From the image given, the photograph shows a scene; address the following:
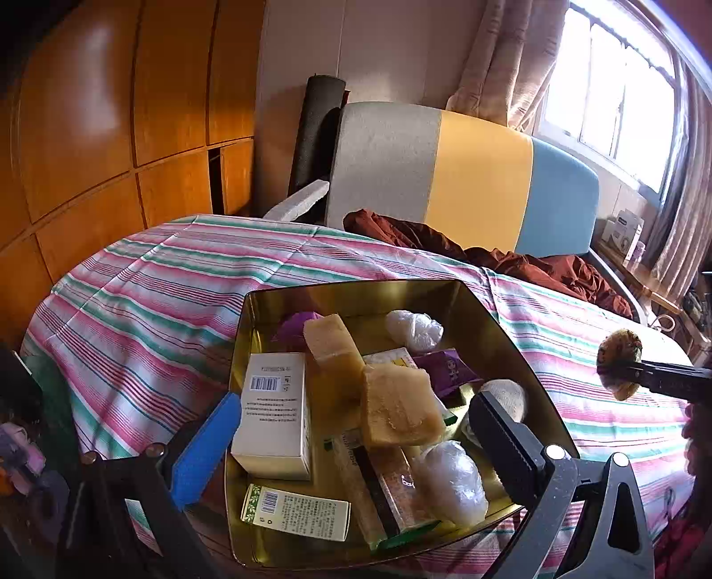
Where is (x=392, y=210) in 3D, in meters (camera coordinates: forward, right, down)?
(0.951, 0.139, -0.370)

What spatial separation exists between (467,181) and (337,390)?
2.978 feet

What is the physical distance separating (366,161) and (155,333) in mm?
888

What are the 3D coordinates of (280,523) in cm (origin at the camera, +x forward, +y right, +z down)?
(13.2, -4.7, 13.6)

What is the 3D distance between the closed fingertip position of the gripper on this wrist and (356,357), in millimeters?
88

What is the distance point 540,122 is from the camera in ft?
2.717

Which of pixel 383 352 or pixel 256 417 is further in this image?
pixel 383 352

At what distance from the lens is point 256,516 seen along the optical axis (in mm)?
133

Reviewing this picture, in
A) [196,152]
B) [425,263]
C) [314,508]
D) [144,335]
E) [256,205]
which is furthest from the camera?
[256,205]

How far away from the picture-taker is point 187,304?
13.49 inches

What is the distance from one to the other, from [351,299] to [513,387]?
209 mm

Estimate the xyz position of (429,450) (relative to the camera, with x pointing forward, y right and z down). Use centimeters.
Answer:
(18.5, 5.7, 10.7)

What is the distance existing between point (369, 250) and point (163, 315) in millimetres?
361

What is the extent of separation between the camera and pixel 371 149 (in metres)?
0.871

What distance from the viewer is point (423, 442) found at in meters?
0.175

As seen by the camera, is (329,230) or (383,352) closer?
(383,352)

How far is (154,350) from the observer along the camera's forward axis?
0.269 m

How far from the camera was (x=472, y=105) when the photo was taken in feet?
2.639

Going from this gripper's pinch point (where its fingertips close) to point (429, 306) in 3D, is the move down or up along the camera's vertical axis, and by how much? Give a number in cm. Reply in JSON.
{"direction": "up", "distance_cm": 4.1}

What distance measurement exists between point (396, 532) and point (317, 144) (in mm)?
1172

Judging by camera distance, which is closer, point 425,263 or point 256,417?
point 256,417

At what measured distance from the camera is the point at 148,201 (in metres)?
0.641

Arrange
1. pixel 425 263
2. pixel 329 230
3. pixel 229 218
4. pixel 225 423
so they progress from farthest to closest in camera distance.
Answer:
1. pixel 229 218
2. pixel 329 230
3. pixel 425 263
4. pixel 225 423

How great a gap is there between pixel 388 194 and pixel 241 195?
2.297 feet

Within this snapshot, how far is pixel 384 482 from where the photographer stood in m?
0.168

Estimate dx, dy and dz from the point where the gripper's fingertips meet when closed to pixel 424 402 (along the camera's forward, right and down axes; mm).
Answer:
(58, 52, 32)

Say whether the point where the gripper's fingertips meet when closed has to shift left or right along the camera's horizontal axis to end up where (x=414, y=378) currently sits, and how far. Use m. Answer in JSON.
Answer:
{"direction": "right", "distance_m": 0.047}
